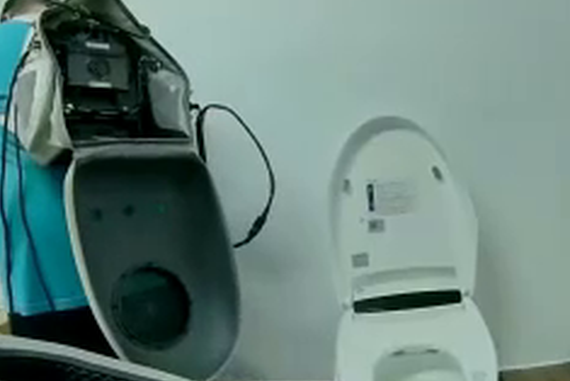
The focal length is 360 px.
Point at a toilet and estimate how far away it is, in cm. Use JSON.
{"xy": [415, 350], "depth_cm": 90.8}
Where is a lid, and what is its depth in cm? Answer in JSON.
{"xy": [401, 217], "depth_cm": 102.4}
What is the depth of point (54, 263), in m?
0.564
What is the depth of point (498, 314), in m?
1.126
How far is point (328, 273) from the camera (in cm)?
118.5
